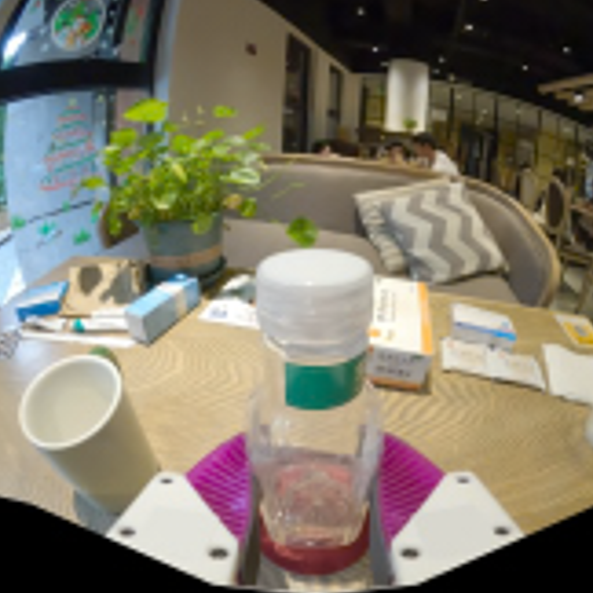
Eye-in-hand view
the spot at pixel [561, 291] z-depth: 2190 millimeters
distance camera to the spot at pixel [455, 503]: 76 millimeters
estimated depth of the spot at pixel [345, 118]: 5376 millimeters
